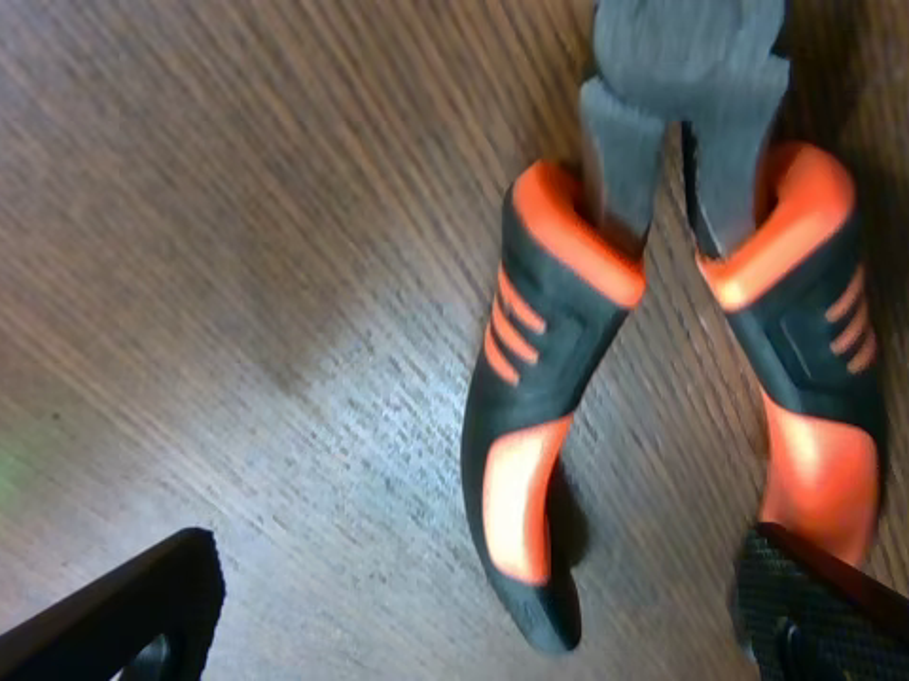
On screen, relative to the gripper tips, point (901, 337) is higher.
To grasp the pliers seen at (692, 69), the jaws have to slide right.
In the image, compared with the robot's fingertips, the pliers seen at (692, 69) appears higher.
